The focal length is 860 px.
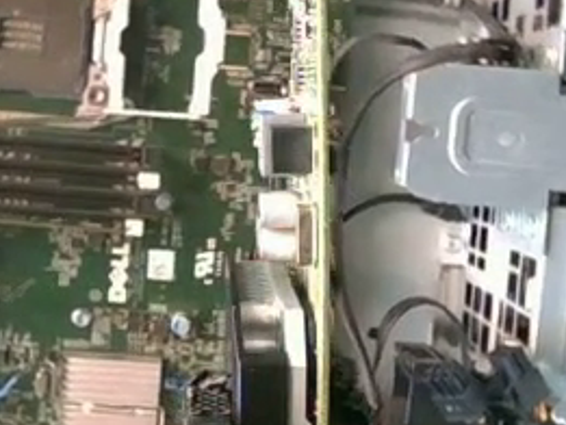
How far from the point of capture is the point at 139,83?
1.195 feet

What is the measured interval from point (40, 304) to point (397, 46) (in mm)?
197

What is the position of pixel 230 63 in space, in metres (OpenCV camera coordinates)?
(-0.023, -0.065, 0.370)

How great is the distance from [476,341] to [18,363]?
0.655 feet

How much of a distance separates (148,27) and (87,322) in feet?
0.432

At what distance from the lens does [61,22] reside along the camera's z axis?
360mm

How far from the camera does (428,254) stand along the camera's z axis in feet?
1.319

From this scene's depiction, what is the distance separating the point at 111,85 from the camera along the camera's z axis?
360 millimetres

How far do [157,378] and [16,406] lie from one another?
0.211 feet

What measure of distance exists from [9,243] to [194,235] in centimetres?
8.1

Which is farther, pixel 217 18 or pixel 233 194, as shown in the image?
pixel 233 194

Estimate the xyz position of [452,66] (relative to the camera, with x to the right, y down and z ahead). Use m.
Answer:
(0.059, -0.051, 0.299)

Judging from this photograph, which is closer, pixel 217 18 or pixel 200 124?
pixel 217 18

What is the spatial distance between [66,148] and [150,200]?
43 millimetres

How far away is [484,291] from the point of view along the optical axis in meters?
0.371

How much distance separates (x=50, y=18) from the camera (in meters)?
0.359

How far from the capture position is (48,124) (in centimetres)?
36.3

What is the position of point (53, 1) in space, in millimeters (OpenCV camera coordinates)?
(-99, -91, 359)

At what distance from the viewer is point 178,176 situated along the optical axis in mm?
373

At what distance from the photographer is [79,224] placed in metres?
0.362
